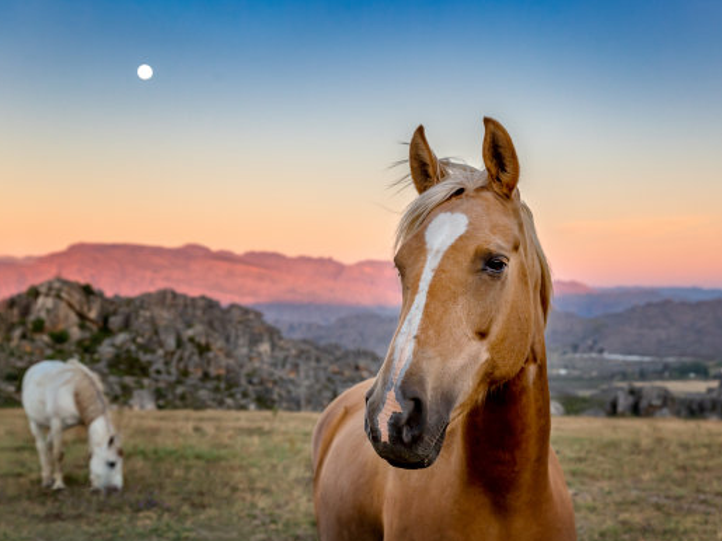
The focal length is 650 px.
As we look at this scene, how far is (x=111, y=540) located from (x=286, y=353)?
58458 millimetres

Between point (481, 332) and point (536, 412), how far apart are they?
1.90ft

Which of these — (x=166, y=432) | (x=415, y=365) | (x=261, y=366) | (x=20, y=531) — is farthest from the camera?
(x=261, y=366)

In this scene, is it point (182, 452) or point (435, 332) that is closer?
point (435, 332)

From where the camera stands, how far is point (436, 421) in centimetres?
197

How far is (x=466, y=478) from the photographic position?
256 centimetres

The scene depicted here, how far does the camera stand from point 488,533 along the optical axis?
2528 millimetres

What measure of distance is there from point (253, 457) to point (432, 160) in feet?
42.5

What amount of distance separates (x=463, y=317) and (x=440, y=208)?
18.9 inches

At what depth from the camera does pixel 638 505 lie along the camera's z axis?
33.4 ft

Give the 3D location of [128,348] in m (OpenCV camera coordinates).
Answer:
(-16.99, 5.69, 47.97)

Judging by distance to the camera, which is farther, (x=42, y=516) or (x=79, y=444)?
(x=79, y=444)

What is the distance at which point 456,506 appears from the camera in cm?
255

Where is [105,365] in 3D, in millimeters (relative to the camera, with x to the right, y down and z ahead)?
(-16957, 6299, 43684)

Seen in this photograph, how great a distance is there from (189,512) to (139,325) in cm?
4666

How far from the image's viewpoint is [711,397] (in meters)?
44.1

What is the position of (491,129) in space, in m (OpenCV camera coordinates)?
(0.49, -0.53, 2.43)

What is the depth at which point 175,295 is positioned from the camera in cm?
7675

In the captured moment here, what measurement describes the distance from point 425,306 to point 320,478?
113 inches

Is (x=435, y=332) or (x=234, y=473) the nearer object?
(x=435, y=332)

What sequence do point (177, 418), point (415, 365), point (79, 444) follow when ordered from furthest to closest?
point (177, 418), point (79, 444), point (415, 365)

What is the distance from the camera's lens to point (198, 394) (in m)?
41.7

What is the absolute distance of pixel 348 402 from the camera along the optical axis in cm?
505
